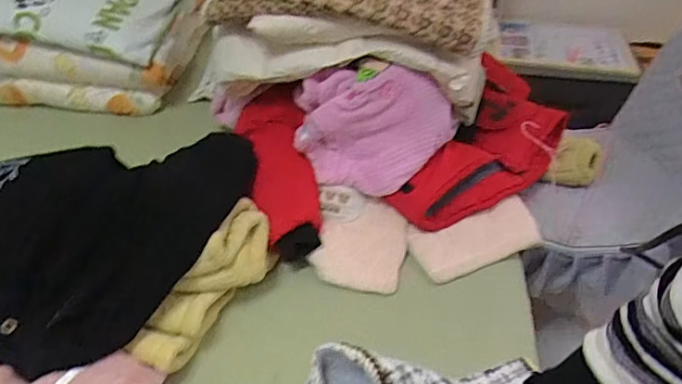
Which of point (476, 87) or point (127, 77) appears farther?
point (127, 77)

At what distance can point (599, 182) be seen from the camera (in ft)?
3.944

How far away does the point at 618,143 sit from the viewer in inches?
49.74

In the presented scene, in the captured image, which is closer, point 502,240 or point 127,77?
point 502,240

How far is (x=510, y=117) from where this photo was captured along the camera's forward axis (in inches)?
48.12

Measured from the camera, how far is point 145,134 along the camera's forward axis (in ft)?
4.503

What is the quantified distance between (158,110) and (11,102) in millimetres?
406

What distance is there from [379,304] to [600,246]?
1.590ft

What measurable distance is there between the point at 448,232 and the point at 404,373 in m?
0.425

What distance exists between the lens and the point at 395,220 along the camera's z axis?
1019 mm

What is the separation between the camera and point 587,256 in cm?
109.4

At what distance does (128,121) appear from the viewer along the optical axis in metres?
1.342

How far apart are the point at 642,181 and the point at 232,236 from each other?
0.959 meters

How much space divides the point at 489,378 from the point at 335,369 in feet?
0.934

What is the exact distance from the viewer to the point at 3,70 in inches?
51.37

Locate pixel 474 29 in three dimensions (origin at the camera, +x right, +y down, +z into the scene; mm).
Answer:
(239, -291, 934)

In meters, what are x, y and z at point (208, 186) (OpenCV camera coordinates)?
(-0.252, -0.010, 0.996)

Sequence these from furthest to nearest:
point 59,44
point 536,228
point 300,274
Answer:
point 59,44 → point 536,228 → point 300,274

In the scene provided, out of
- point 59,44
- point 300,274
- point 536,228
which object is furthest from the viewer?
point 59,44

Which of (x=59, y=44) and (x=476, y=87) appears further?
(x=59, y=44)

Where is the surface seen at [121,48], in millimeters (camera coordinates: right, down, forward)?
(-515, -337, 1229)

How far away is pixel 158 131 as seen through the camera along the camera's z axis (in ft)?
4.450

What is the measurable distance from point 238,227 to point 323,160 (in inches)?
8.45
